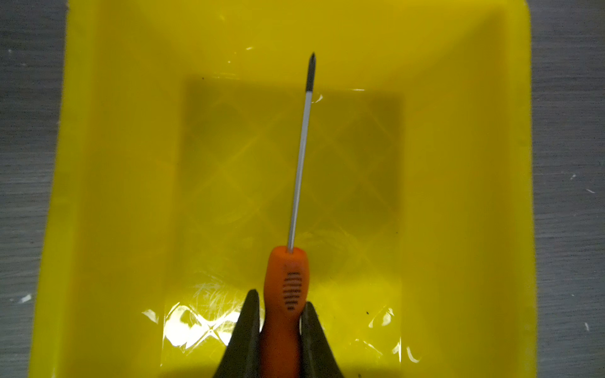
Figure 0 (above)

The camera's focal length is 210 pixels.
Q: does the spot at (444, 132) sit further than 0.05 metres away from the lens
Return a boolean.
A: true
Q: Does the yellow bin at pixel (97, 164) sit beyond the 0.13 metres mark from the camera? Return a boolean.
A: false
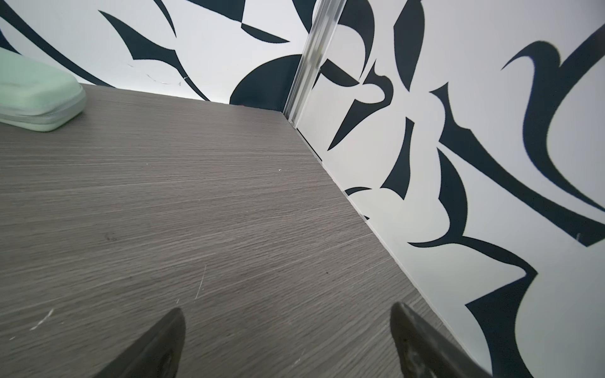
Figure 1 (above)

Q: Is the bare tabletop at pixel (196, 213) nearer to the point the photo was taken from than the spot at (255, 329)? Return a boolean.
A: false
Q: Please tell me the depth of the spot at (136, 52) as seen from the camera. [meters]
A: 0.328
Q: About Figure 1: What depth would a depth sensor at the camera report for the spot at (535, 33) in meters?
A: 0.198
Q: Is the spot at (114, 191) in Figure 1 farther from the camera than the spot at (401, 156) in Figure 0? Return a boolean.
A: true
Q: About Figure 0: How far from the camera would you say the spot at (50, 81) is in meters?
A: 0.134
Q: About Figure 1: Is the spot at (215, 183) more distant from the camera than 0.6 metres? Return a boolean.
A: false
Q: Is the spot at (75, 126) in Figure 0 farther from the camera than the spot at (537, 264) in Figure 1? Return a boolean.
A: false
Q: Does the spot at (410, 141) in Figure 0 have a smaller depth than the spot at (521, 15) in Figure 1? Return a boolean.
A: true
